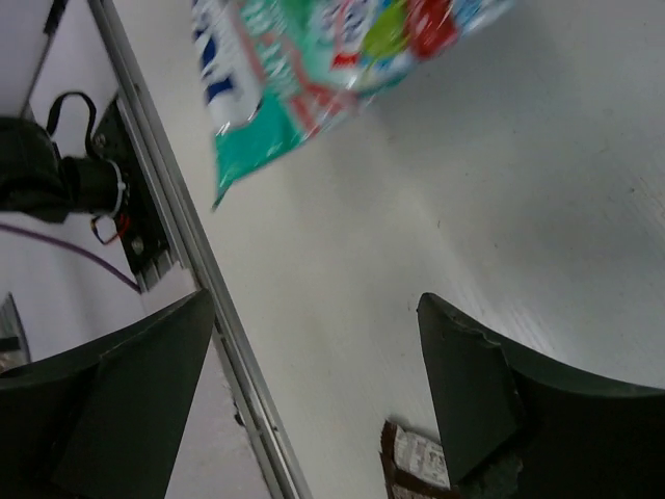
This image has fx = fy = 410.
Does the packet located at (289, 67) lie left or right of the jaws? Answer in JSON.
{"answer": "left"}
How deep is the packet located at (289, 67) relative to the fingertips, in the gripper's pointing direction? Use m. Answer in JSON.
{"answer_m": 0.079}
